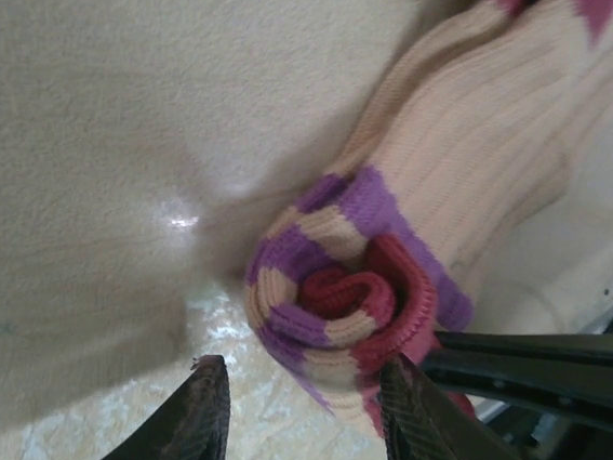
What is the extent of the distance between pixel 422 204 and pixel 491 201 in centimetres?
3.7

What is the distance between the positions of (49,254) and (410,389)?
69 mm

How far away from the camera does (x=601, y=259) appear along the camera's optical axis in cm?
22.9

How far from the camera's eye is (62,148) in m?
0.07

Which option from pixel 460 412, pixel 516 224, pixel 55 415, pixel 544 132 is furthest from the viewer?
pixel 516 224

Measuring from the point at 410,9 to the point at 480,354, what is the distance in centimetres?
9.2

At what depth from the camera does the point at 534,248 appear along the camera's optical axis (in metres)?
0.18

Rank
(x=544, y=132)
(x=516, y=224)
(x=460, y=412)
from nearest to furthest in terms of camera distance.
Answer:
(x=460, y=412)
(x=544, y=132)
(x=516, y=224)

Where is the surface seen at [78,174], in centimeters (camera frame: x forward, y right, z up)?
(7.3, -4.0, 1.0)

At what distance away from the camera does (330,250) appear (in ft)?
0.32

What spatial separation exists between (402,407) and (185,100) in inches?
2.70

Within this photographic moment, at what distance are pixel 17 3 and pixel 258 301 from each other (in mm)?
64

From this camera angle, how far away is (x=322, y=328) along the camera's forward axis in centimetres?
8.8

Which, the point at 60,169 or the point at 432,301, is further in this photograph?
the point at 432,301

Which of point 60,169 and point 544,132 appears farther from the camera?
point 544,132

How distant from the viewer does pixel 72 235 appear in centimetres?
7.6

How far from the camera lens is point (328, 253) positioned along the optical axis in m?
0.10

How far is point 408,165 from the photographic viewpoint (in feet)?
0.34

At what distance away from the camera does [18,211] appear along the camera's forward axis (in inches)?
2.75

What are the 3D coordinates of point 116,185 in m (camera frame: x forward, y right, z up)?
(0.077, -0.035, 0.008)

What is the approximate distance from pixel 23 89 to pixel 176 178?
0.095 ft

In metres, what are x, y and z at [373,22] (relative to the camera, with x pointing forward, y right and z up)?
(0.093, 0.015, 0.046)

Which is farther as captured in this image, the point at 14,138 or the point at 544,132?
the point at 544,132
